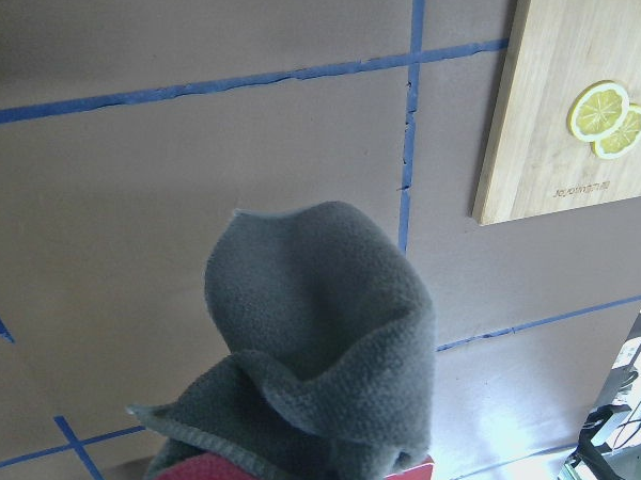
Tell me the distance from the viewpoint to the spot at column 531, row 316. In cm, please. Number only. 67.9
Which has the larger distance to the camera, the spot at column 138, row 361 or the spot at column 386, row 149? spot at column 138, row 361
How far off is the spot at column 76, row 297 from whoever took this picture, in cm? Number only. 45.8
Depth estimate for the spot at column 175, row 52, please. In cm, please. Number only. 35.7
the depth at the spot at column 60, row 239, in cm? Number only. 41.9
